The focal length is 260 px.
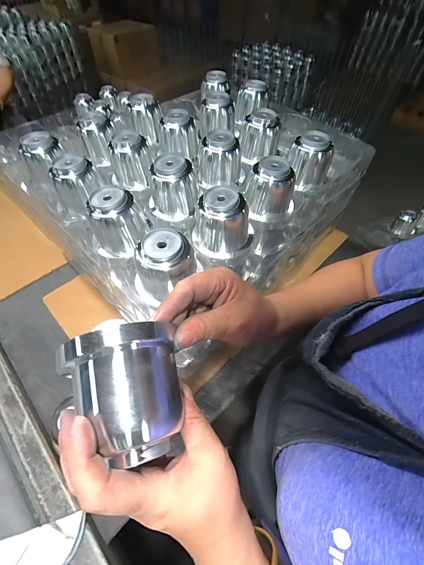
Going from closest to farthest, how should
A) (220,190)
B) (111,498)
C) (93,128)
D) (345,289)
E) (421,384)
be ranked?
(111,498) → (421,384) → (345,289) → (220,190) → (93,128)

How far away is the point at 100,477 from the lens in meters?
0.138

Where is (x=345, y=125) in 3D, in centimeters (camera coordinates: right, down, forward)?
(105.5, -124.7, 203.0)

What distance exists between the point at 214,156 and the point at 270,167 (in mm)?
99

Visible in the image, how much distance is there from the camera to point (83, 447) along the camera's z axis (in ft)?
0.457

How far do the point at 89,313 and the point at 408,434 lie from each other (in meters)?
0.559

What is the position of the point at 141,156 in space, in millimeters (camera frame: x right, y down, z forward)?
(-120, -214, 434)

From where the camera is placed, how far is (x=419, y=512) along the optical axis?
131mm

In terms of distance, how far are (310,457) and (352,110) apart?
2.390 m

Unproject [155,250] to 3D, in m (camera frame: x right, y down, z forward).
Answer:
(-0.062, -0.035, 0.284)

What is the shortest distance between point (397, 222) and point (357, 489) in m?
1.185

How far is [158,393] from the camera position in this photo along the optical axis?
0.601 ft

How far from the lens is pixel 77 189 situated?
1.287 feet

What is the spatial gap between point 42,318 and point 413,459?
2.134ft

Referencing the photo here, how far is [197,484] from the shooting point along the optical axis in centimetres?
16.3

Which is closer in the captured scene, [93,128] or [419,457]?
[419,457]

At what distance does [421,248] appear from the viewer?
0.241 metres

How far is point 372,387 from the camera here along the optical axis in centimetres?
19.1

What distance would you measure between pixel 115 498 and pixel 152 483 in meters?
0.023

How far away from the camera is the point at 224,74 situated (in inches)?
24.23

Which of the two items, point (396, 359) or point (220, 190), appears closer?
point (396, 359)

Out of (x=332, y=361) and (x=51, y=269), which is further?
(x=51, y=269)

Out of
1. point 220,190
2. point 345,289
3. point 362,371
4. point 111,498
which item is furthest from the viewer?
point 220,190
